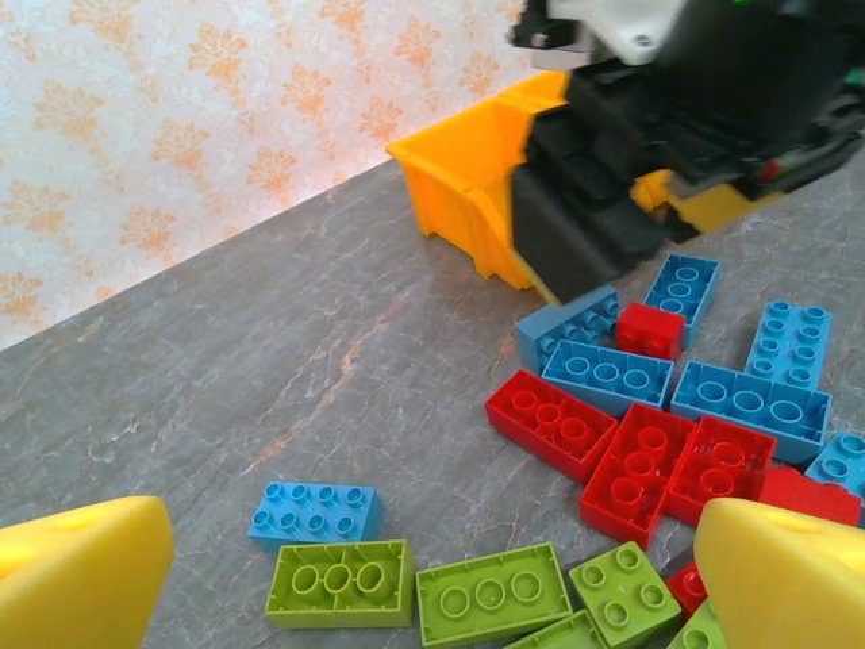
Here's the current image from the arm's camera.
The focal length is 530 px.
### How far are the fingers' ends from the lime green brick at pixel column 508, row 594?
around 164 mm

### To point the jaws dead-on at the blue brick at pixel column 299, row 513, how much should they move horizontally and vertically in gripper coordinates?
left by 69 mm and down by 136 mm

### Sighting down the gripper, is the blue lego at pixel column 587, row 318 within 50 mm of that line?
no

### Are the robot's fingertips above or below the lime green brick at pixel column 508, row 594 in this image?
above

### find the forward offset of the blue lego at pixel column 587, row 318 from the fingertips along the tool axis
around 221 mm

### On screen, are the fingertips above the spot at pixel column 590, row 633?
yes

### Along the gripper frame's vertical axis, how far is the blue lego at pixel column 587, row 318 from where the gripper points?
down by 63 mm

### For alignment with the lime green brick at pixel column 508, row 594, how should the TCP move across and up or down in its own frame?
right by 34 mm and down by 134 mm

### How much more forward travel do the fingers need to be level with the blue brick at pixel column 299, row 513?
around 136 mm

